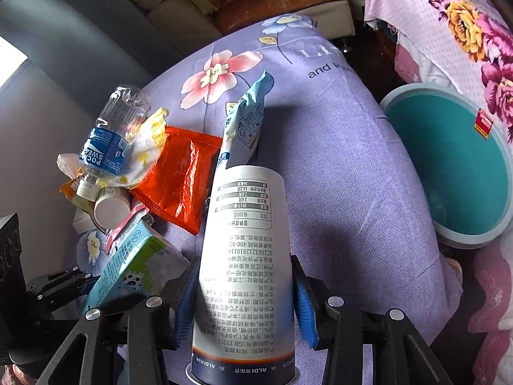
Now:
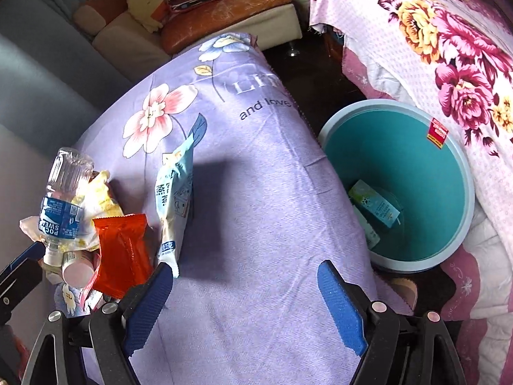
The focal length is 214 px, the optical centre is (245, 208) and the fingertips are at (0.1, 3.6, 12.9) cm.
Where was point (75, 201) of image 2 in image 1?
[125, 136]
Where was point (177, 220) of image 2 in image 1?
[242, 148]
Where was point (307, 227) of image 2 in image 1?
[377, 170]
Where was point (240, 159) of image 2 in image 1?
[309, 108]
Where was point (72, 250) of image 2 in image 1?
[110, 186]
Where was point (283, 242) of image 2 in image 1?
[353, 183]
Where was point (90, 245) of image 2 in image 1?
[132, 183]
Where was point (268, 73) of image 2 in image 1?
[332, 47]
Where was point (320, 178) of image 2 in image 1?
[388, 131]
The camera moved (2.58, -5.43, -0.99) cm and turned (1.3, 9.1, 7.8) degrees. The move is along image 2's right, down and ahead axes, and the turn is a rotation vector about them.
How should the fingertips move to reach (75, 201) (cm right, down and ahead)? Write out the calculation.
In image 1: (125, 136)
Lens distortion: too large to triangulate
Depth ≈ 22.5 cm
Right of the camera ≈ -23.3 cm
Down from the camera ≈ -1.0 cm
From the fingertips = (right, down, depth) - fingertips = (-23.3, -1.0, 22.5) - (0.1, 3.6, 12.9) = (-23.4, -4.6, 9.6) cm
Between the fingers? no
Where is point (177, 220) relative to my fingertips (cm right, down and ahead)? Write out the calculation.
In image 1: (242, 148)
Lens distortion: small
Without the rotation = (242, 148) rotated by (-1.3, -9.1, -7.8) degrees = (200, 155)
Disparity in y = 155 - 220 = -65 px
Pixels from centre = 155 - 208 = -53 px
Depth = (focal length * move down - pixels from centre * move ahead) / disparity = (214 * (-5.43) - (-53) * (-0.99)) / (-65) = (-1162.02 - 52.47) / (-65) = -1214.49 / (-65) = 18.7 cm
Right of the camera ≈ -6.1 cm
Down from the camera ≈ 1.1 cm
From the fingertips = (right, down, depth) - fingertips = (-6.1, 1.1, 18.7) - (0.1, 3.6, 12.9) = (-6.2, -2.5, 5.8) cm
Between the fingers? no
